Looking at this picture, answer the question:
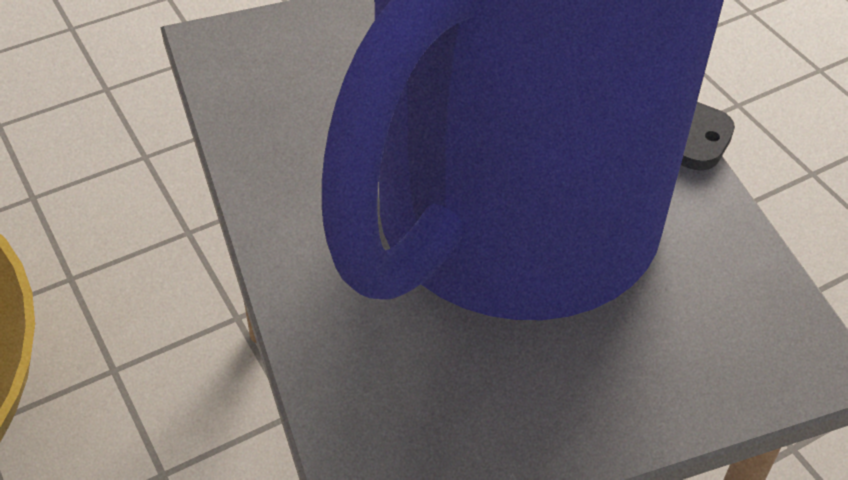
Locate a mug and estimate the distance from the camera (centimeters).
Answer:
(512, 148), 22.1 centimeters

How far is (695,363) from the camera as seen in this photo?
0.838 ft

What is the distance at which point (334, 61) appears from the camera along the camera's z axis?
0.321 metres

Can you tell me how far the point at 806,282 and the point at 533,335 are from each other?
0.068 metres

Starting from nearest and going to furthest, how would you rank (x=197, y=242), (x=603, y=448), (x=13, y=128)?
(x=603, y=448) → (x=197, y=242) → (x=13, y=128)

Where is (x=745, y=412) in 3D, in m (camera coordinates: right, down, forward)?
(0.070, 0.038, 0.247)

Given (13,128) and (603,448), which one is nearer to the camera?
(603,448)

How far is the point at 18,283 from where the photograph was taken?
0.375m

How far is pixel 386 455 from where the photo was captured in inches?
9.43

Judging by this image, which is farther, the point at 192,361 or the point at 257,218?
the point at 192,361

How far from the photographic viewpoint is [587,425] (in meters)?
0.245

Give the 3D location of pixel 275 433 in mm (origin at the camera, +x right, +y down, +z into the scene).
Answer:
(-52, 68, 398)

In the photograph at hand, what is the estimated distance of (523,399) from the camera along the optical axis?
0.816 feet

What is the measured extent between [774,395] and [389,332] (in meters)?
0.087

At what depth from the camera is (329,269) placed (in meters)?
0.272

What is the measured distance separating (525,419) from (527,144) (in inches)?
2.47

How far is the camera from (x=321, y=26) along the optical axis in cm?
33.1

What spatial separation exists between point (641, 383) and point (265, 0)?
0.360 meters
